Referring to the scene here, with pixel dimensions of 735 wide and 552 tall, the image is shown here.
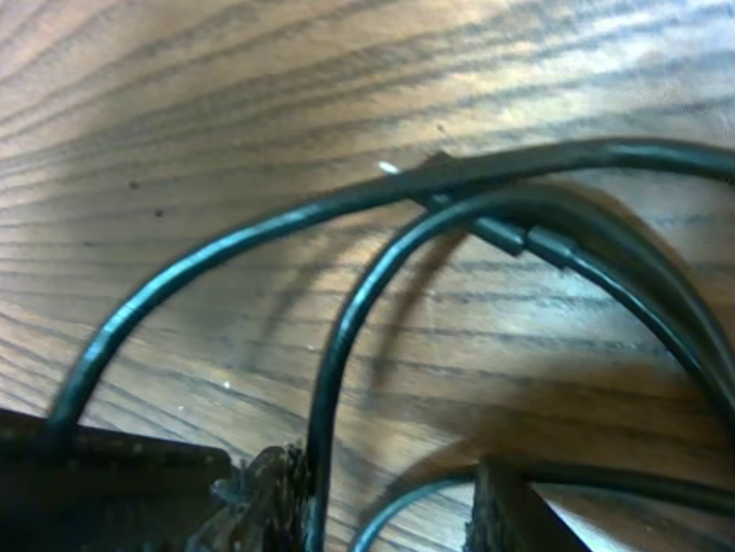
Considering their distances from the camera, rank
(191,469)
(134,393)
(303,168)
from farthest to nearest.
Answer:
(134,393), (303,168), (191,469)

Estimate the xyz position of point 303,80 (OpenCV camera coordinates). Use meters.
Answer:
(-0.014, -0.042, 0.121)

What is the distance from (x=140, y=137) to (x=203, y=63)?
2.9 centimetres

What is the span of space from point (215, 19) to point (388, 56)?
0.050 m

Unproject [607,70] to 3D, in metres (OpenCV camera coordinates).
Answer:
(0.039, -0.033, 0.088)

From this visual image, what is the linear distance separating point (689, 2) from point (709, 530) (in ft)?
0.266

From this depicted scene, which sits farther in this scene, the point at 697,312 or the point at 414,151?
the point at 414,151

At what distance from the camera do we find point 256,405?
5.34 inches

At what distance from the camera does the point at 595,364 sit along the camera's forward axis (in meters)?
0.092

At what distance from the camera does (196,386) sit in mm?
147

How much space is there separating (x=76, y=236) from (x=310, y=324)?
0.090 meters

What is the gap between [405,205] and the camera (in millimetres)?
110

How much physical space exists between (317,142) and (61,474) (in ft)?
0.250

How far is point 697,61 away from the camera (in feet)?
0.266

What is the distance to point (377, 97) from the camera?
11.1 centimetres

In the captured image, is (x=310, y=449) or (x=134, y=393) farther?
(x=134, y=393)

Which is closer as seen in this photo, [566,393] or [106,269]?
[566,393]

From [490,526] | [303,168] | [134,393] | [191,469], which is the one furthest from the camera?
[134,393]

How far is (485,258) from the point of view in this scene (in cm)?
10.2

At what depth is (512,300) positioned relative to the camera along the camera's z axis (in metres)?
0.100

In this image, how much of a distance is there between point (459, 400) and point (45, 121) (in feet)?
0.500

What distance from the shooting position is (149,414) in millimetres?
158

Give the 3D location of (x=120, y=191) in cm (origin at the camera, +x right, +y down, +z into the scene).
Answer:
(-6.8, -2.3, 15.8)
